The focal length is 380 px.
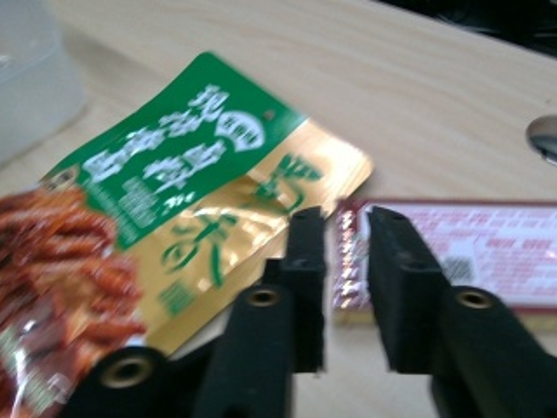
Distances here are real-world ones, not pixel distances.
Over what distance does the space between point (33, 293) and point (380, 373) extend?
16.7 cm

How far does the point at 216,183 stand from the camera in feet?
0.735

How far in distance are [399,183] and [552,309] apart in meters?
0.101

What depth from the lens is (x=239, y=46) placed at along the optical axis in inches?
13.00

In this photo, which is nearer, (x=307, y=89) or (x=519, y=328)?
(x=519, y=328)

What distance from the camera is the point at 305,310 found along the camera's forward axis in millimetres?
75

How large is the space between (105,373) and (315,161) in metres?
0.180

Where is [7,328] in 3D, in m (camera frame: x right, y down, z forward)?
(-0.124, 0.055, 0.183)

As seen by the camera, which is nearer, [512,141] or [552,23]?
[512,141]

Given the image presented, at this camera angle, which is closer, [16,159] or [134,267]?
[134,267]

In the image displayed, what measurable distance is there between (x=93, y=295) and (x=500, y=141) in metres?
0.248

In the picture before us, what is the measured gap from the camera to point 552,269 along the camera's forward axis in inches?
6.05

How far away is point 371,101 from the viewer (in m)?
0.266

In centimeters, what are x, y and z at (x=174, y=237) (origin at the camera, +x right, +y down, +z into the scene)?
(-5.4, 1.5, 20.3)

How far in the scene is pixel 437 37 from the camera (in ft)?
1.005

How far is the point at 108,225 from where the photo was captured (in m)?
0.210

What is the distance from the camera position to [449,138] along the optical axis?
23.7cm

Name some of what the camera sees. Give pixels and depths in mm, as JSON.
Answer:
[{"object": "flat pink-bordered box", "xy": [495, 262], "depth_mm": 159}]
